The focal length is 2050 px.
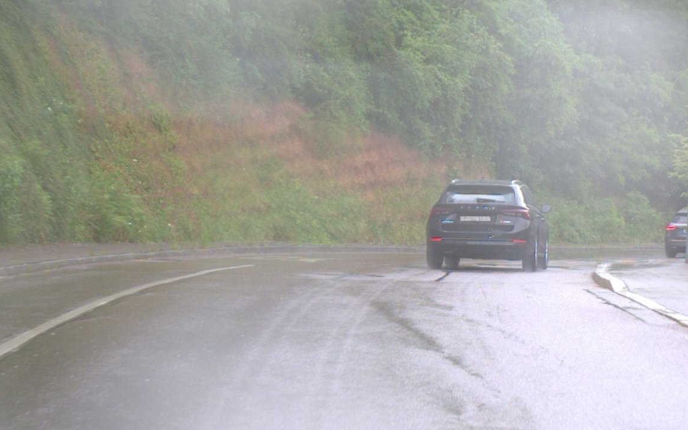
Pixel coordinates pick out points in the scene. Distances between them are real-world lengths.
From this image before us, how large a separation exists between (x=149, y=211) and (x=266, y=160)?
1061 cm

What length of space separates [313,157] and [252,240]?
541 inches

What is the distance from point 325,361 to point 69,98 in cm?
2123

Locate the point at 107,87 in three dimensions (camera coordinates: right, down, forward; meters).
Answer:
(-4.56, -2.45, 39.60)

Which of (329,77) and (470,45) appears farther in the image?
(470,45)

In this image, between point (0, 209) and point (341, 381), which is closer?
point (341, 381)

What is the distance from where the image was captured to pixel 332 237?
4575cm

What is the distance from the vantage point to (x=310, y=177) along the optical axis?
50.6 meters

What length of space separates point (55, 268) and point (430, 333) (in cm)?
991

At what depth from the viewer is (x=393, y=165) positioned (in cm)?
5861

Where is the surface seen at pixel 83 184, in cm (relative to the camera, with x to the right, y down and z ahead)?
(-429, -49, 3378)

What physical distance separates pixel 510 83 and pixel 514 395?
55.2 m

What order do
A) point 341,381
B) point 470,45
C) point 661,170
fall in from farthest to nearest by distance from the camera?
1. point 661,170
2. point 470,45
3. point 341,381

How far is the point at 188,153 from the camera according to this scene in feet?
143

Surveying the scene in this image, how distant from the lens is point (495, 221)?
103 ft

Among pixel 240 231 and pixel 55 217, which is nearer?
pixel 55 217

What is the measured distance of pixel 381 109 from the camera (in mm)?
58936

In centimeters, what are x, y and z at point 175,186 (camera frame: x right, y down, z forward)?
(-333, -58, 4058)

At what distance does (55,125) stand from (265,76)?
727 inches

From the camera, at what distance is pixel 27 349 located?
13.9m

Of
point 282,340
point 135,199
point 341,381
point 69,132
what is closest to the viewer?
point 341,381

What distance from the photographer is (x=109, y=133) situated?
126 feet

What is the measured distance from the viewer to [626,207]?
7636cm
